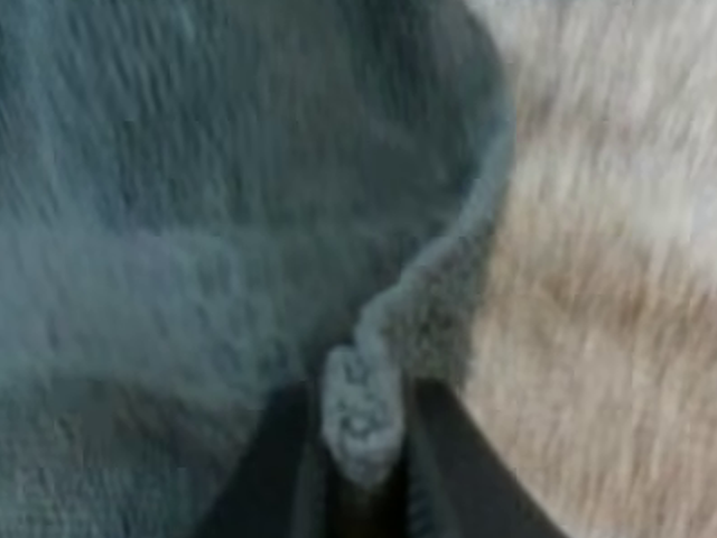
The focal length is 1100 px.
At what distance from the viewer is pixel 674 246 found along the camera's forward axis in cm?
17.9

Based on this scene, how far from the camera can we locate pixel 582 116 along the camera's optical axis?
175mm

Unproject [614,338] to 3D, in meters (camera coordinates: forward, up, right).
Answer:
(0.183, -0.011, 0.042)

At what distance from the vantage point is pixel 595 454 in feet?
0.62

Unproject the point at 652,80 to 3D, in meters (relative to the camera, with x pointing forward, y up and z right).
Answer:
(0.173, 0.029, 0.045)

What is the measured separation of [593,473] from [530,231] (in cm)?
4.3

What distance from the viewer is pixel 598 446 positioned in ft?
0.62

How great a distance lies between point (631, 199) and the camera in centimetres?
17.8

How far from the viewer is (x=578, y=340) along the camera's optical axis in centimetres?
18.4

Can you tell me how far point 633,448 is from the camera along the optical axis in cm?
18.7

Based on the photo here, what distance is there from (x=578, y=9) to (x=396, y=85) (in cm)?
4.5

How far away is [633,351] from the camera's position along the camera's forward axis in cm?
18.4

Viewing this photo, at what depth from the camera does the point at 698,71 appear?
172 mm

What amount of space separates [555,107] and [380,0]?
0.05 metres

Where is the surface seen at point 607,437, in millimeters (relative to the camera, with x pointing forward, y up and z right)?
(187, -28, 41)
